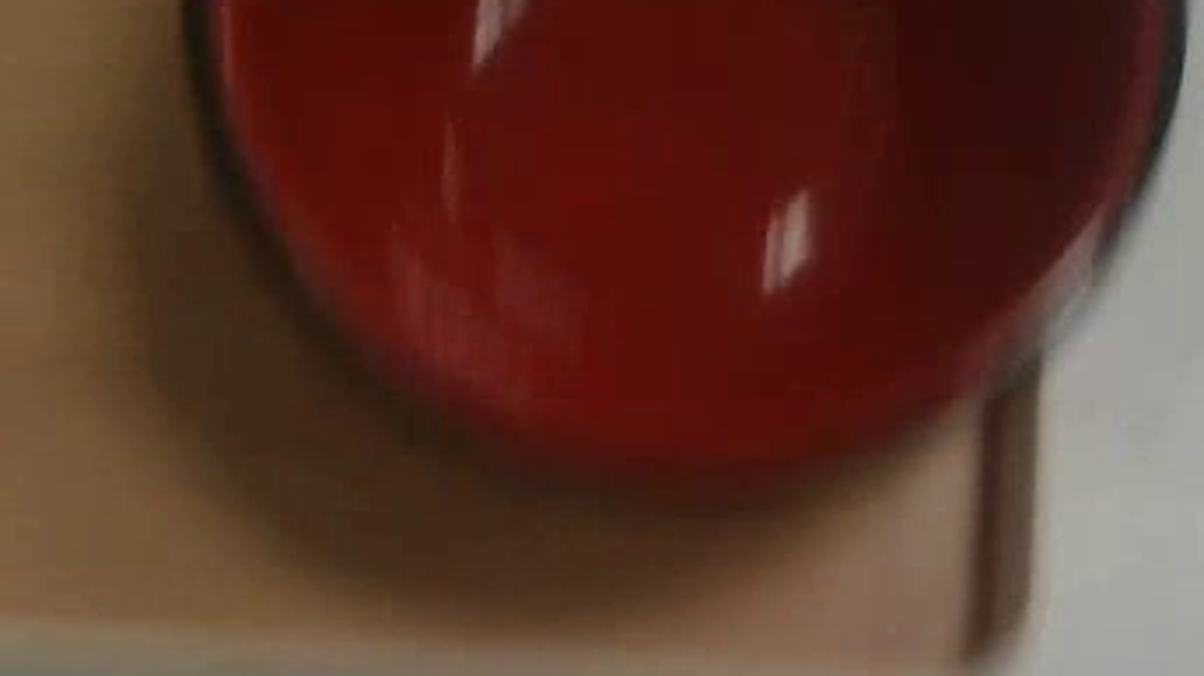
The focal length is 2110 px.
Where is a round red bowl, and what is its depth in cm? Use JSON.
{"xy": [687, 124], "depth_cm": 39.1}
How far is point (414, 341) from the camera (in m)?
0.33
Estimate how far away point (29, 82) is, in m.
0.39
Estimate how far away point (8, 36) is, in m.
0.40
